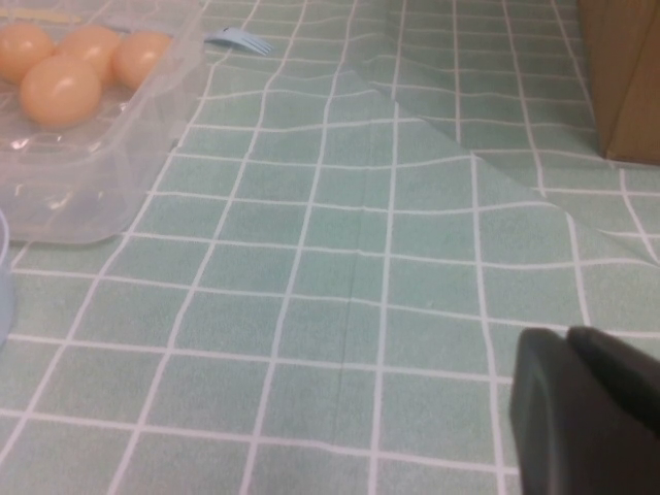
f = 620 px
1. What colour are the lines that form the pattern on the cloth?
White
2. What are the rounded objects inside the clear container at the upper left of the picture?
Brown eggs
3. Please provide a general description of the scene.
A pale green cloth with a white grid pattern covers the surface and is slightly wrinkled. A clear plastic container holding brown eggs stands at the upper left, with a small light blue object just beyond it, and part of a brown box-like object is visible at the upper right. A dark, blurred shape appears at the lower right edge.
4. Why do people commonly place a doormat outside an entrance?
A doormat allows people to wipe dirt and moisture from their shoes before they enter.
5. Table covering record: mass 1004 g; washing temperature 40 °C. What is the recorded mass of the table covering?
1004 g
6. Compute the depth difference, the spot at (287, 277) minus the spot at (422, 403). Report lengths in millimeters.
61
